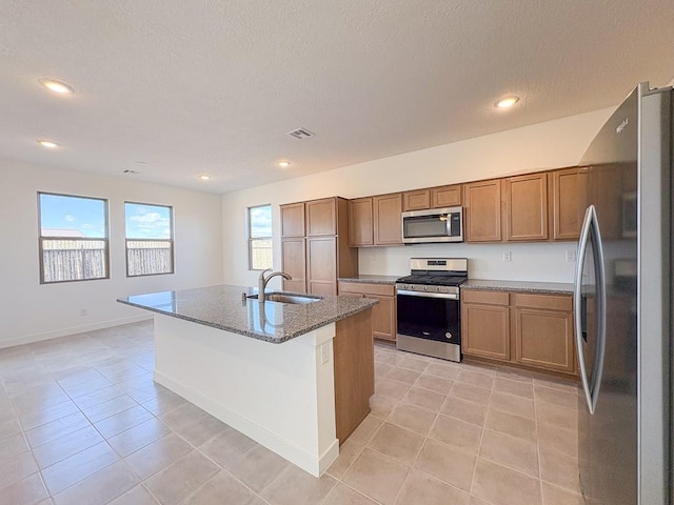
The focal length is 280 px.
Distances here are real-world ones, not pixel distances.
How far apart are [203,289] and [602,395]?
319cm

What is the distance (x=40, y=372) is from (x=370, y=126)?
464 cm

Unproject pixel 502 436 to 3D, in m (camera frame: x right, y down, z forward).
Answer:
(1.18, 1.30, 1.96)

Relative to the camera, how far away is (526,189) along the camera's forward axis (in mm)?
3006

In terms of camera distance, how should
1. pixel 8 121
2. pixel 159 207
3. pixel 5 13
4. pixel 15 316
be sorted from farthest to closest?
1. pixel 159 207
2. pixel 15 316
3. pixel 8 121
4. pixel 5 13

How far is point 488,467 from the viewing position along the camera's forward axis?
1691mm

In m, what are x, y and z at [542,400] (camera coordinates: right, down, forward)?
(1.79, 1.29, 2.41)

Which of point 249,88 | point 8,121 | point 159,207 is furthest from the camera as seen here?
point 159,207

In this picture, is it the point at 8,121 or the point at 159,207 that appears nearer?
the point at 8,121

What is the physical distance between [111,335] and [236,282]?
8.29 feet

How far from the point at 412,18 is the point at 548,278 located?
298 centimetres

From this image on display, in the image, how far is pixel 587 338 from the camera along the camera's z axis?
4.17 ft

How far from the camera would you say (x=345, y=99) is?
253 cm

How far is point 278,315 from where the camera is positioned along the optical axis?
187cm

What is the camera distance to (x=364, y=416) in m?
2.20

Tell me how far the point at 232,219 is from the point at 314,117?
4421 millimetres

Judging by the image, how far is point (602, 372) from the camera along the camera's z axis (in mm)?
1099

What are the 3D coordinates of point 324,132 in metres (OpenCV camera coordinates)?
(-0.14, -1.40, 3.22)

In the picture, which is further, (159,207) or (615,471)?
(159,207)

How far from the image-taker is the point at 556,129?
307 centimetres

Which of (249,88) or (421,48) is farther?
(249,88)

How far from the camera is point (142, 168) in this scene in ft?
14.8

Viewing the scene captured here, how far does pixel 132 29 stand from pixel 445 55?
2.03 metres
